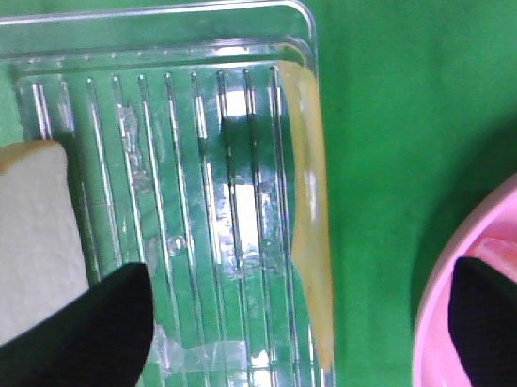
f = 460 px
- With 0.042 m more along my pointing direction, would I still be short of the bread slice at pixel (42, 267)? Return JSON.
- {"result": true}
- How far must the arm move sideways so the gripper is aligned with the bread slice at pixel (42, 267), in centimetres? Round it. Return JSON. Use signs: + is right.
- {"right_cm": -10}
